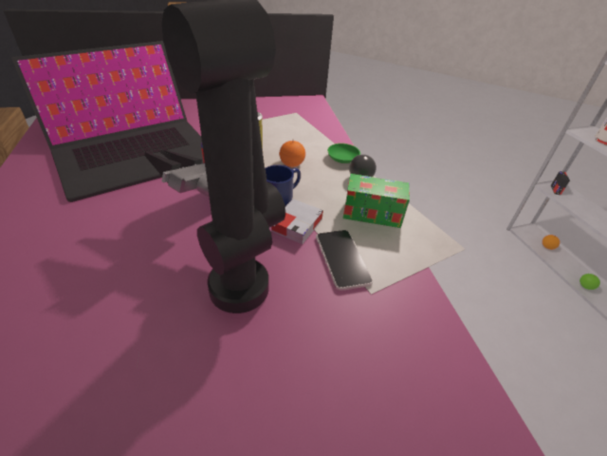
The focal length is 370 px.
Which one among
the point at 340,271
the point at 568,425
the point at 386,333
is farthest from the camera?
the point at 568,425

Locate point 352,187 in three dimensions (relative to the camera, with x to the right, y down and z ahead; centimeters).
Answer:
(10.1, -8.3, 76.3)

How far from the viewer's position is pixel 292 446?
1.531ft

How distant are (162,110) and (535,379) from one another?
1540mm

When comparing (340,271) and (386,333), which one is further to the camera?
(340,271)

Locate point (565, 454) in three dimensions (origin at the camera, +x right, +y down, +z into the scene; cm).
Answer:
(81.6, 70.4, 115.0)

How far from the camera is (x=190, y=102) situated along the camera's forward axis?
3.977 ft

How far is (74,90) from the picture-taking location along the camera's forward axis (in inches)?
36.85

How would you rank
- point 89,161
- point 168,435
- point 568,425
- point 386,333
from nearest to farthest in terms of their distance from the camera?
point 168,435 → point 386,333 → point 89,161 → point 568,425

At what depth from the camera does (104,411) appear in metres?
0.484

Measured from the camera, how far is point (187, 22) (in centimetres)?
32.6

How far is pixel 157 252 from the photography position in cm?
70.3

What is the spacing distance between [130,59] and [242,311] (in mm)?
791

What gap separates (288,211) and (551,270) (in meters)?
1.570

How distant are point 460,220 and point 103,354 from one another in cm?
185.6

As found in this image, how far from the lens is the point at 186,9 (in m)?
0.330

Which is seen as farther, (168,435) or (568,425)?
(568,425)

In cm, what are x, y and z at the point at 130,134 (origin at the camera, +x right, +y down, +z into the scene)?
(-47.2, -25.5, 100.8)

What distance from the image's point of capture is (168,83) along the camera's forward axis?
104.6 cm

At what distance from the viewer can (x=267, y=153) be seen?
994mm

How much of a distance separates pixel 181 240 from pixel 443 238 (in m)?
0.536

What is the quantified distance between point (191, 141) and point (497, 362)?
1.314 m
